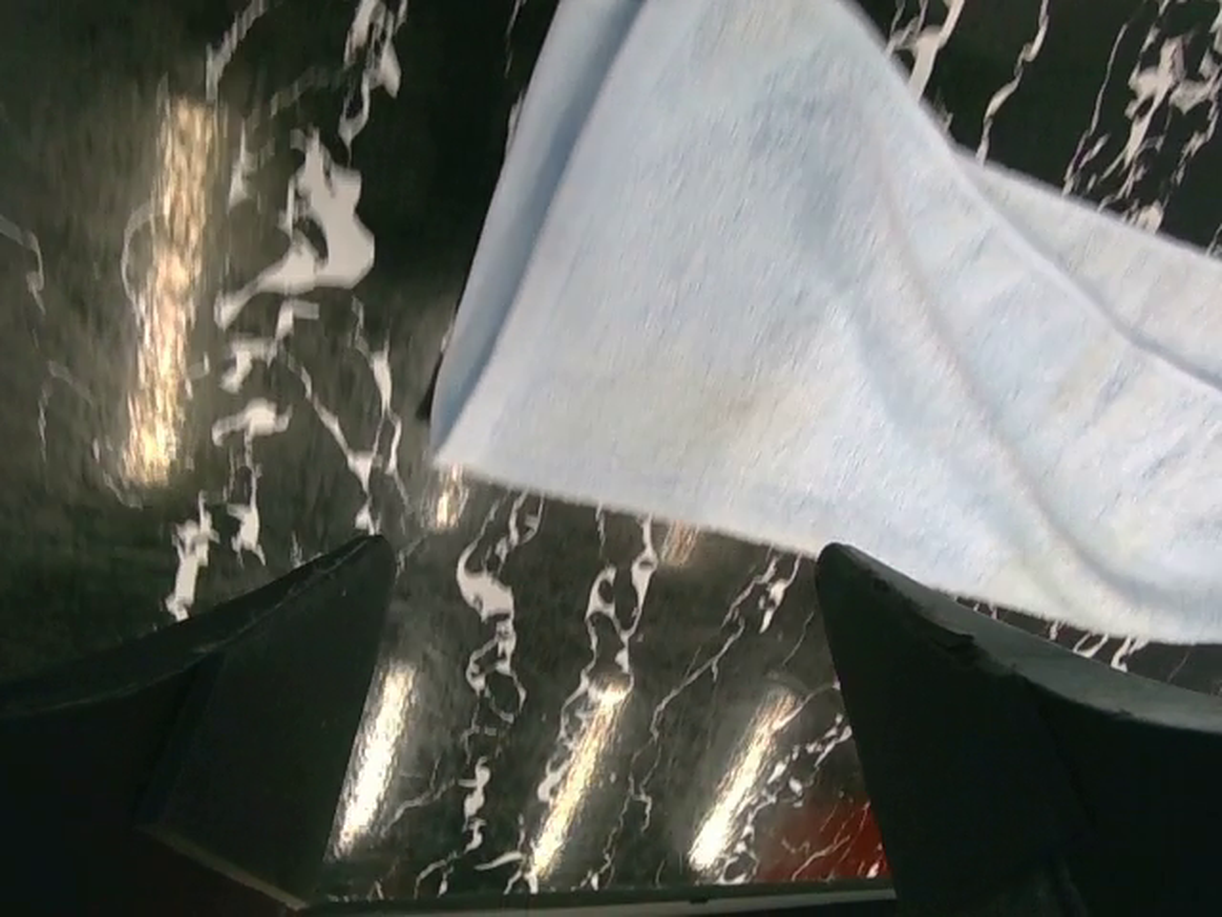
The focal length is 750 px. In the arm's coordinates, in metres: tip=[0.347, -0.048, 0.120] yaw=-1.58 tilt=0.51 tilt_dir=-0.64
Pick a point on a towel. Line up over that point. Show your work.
Towel: pixel (760, 316)
Where the gripper would land: (506, 385)
Gap right in the picture ≈ 0.090 m
Gap up in the picture ≈ 0.016 m
Picture right, in the arm's axes = (cos(yaw), sin(yaw)) = (cos(-1.58), sin(-1.58)) = (-0.009, -1.000)
Picture up, in the arm's axes = (-sin(yaw), cos(yaw)) = (1.000, -0.009)
Move = gap right * picture right + gap up * picture up = 0.090 * (-0.009, -1.000) + 0.016 * (1.000, -0.009) = (0.015, -0.090) m
Target = tip + move = (0.347, -0.048) + (0.015, -0.090) = (0.362, -0.138) m
Distance to move = sqrt(0.015^2 + (-0.090)^2) = 0.091 m
Lined up to begin with (within 0.02 m)? 0.091 >= 0.02, so no
